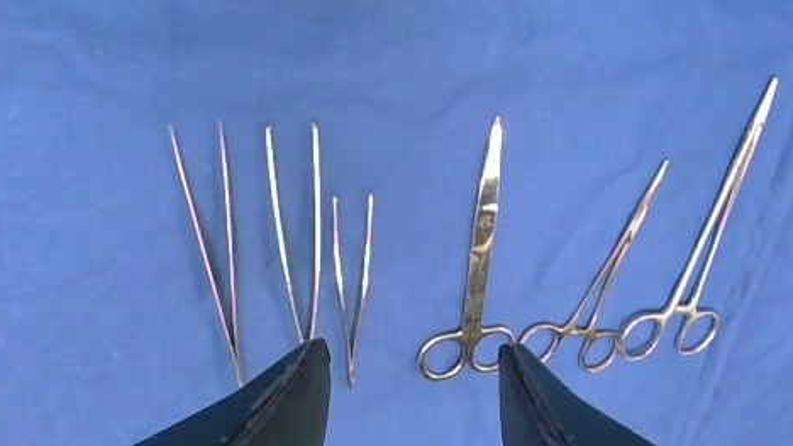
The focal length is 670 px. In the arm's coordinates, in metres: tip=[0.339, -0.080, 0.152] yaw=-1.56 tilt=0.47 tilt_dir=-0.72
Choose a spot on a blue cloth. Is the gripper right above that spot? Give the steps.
Blue cloth: pixel (614, 9)
Spot straight below the gripper: (320, 154)
Error right in the image ≈ 0.121 m
Error up in the image ≈ 0.048 m
Image right, in the arm's axes = (cos(yaw), sin(yaw)) = (cos(-1.56), sin(-1.56)) = (0.011, -1.000)
Image up, in the arm's axes = (-sin(yaw), cos(yaw)) = (1.000, 0.011)
Move = error right × image right + error up × image up = 0.121 × (0.011, -1.000) + 0.048 × (1.000, 0.011) = (0.049, -0.120) m
Target = tip + move = (0.339, -0.080) + (0.049, -0.120) = (0.388, -0.200) m
Distance to move = √(0.049² + (-0.120)²) = 0.130 m
Lined up (within 0.02 m)? 0.130 ≥ 0.02, so no
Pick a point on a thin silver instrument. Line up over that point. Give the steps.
Thin silver instrument: pixel (682, 304)
Spot straight below the gripper: (320, 154)
Error right in the image ≈ 0.191 m
Error up in the image ≈ -0.110 m
Image right, in the arm's axes = (cos(yaw), sin(yaw)) = (cos(-1.56), sin(-1.56)) = (0.011, -1.000)
Image up, in the arm's axes = (-sin(yaw), cos(yaw)) = (1.000, 0.011)
Move = error right × image right + error up × image up = 0.191 × (0.011, -1.000) + (-0.110) × (1.000, 0.011) = (-0.108, -0.192) m
Target = tip + move = (0.339, -0.080) + (-0.108, -0.192) = (0.231, -0.272) m
Distance to move = √((-0.108)² + (-0.192)²) = 0.220 m
Lined up before the move (within 0.02 m)? 0.220 ≥ 0.02, so no
